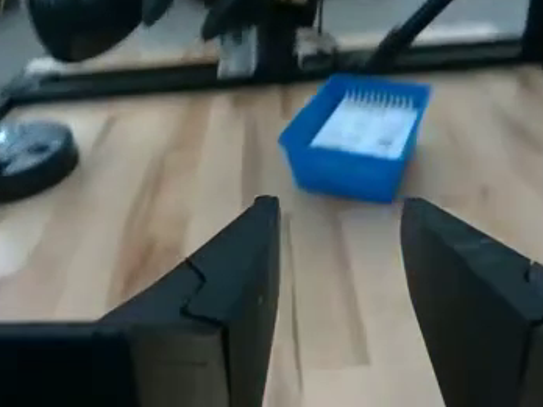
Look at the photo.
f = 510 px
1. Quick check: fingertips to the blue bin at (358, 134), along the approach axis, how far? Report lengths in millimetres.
358 mm
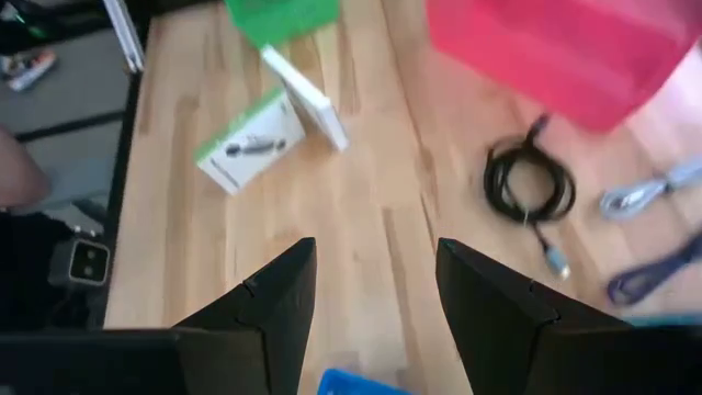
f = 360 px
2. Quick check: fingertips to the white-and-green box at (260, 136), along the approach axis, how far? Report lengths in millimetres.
284 mm
